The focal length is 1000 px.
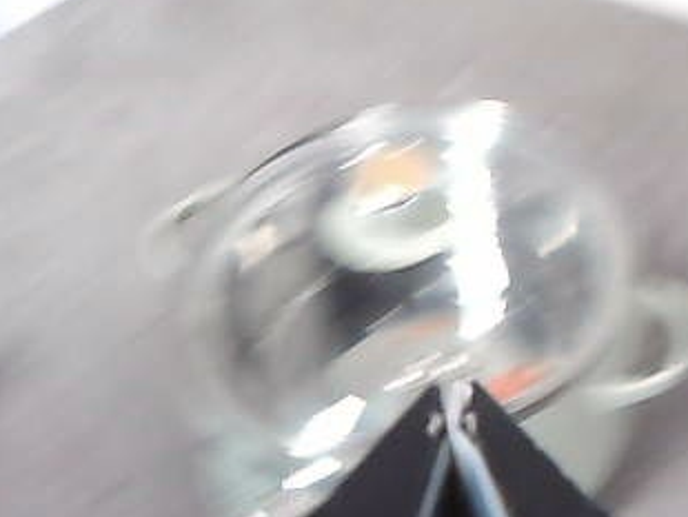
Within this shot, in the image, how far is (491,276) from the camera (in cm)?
59.8

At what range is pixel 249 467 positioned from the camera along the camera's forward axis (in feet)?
1.54

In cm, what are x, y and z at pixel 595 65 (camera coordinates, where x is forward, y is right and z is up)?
(82.4, 21.2, 16.4)

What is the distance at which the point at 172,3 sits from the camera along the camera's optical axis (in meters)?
0.98

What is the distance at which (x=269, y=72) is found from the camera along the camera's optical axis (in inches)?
34.55

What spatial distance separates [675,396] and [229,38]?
20.87 inches

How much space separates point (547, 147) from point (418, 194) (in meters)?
0.12

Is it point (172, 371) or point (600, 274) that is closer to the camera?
point (600, 274)

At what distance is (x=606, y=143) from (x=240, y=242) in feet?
1.09

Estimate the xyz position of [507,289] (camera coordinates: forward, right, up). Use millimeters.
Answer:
(595, 98, -19)

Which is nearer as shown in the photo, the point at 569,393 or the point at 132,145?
the point at 569,393

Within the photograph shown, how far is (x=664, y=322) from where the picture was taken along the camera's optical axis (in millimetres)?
482

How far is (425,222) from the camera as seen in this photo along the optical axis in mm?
482

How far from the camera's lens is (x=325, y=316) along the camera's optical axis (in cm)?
62.2

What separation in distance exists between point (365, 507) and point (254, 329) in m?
0.50

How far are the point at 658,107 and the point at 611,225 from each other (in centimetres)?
31.5

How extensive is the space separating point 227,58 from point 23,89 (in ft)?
0.58

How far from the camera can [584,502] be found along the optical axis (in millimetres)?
96

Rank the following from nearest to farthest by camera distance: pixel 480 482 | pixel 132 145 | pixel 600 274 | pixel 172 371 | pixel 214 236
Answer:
1. pixel 480 482
2. pixel 600 274
3. pixel 214 236
4. pixel 172 371
5. pixel 132 145

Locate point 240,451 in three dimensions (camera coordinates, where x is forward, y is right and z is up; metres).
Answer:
(0.469, -0.046, -0.088)

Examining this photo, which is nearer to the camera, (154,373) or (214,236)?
(214,236)

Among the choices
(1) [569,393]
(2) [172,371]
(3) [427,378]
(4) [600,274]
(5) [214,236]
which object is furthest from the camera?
(2) [172,371]

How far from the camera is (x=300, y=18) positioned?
93.0cm
